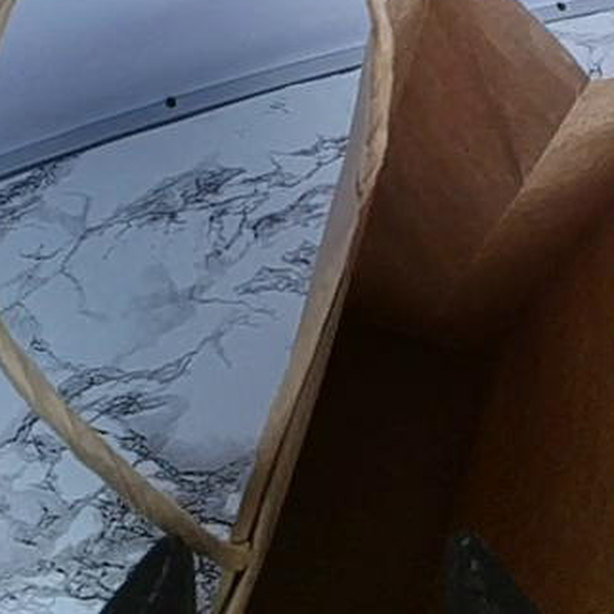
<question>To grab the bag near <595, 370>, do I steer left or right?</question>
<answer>right</answer>
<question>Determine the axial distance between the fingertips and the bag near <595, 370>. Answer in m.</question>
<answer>0.129 m</answer>
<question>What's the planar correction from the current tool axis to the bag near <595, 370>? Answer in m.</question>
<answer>right: 0.111 m and down: 0.062 m</answer>
